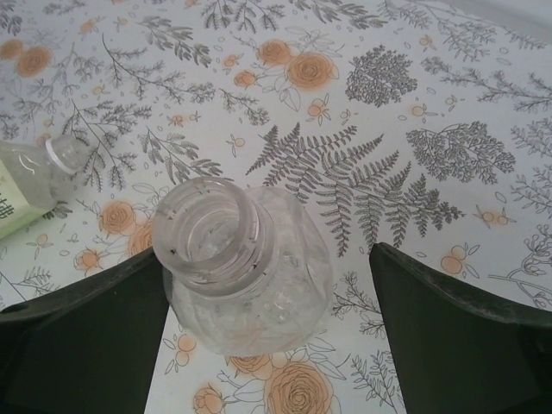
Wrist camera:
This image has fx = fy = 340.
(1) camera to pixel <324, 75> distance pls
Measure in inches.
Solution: 11.5 inches.
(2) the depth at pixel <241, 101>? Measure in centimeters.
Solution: 29.5 centimeters.
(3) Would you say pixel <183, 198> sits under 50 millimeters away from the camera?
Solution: No.
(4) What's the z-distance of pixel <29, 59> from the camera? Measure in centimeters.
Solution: 35.6 centimeters.
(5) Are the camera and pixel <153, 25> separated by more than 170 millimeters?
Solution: Yes.
